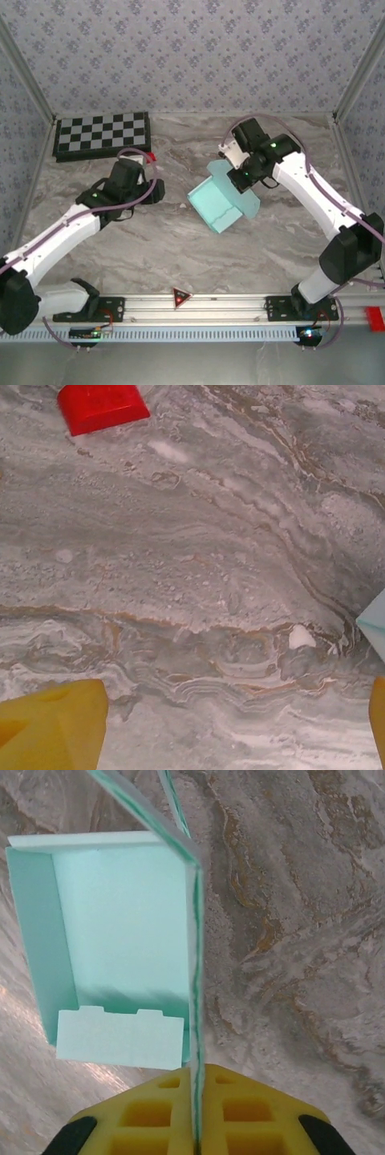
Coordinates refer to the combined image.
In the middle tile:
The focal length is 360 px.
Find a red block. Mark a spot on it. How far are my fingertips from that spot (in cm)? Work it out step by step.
Where the fingertips would meet: pixel (237, 699), depth ~ 9.3 cm
Red block: pixel (103, 402), depth ~ 26.7 cm
Forward = object depth - fingertip depth = 26.7 - 9.3 = 17.4 cm
Right of the fingertips ~ -9.8 cm
Down from the fingertips ~ -15.7 cm
Straight-line distance = sqrt(forward**2 + right**2 + down**2) = sqrt(17.4**2 + (-9.8)**2 + (-15.7)**2) = 25.4 cm
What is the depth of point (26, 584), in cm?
23.5
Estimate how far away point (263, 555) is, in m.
0.28
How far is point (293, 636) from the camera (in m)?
0.27
